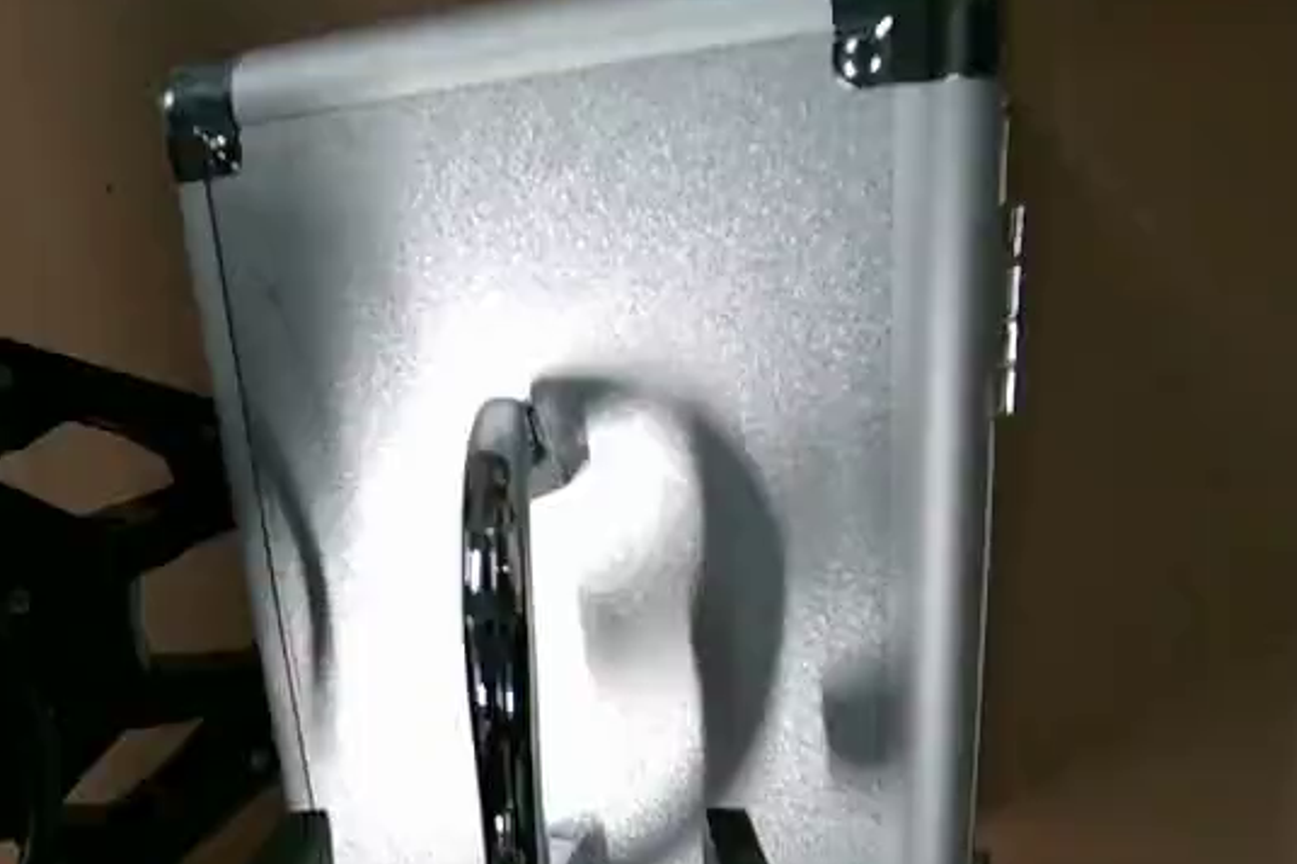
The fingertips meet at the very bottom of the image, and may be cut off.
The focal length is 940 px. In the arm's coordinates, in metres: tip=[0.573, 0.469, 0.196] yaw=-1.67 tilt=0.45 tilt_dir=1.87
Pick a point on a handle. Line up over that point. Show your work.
Handle: pixel (499, 703)
Spot straight below the gripper: (522, 840)
Offset right in the picture: about -0.001 m
Offset up in the picture: about 0.027 m
Picture right, in the arm's axes = (cos(yaw), sin(yaw)) = (cos(-1.67), sin(-1.67)) = (-0.099, -0.995)
Picture up, in the arm's axes = (-sin(yaw), cos(yaw)) = (0.995, -0.099)
Move = offset right * picture right + offset up * picture up = -0.001 * (-0.099, -0.995) + 0.027 * (0.995, -0.099) = (0.027, -0.002) m
Goal = tip + move = (0.573, 0.469) + (0.027, -0.002) = (0.600, 0.467) m
Length of the move = sqrt(0.027^2 + (-0.002)^2) = 0.027 m
Lined up before the move (within 0.02 m)? 0.027 >= 0.02, so no
